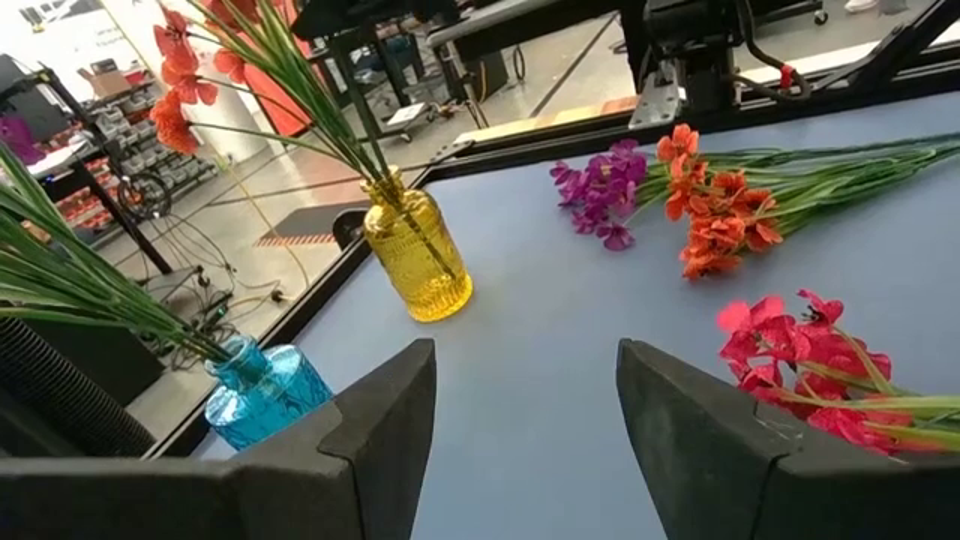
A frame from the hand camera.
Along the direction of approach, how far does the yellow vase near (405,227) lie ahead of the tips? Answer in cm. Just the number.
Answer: 27.3
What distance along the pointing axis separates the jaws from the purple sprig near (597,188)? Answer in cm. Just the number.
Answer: 36.1
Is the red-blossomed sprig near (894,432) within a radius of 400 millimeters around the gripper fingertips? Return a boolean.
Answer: True
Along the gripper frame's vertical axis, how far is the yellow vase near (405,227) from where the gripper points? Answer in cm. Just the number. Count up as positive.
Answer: -3.9
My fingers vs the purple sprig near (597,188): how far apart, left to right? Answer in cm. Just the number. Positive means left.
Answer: -9.5
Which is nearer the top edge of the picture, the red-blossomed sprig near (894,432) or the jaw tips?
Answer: The jaw tips
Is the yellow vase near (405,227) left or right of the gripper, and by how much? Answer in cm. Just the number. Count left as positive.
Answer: 7.2
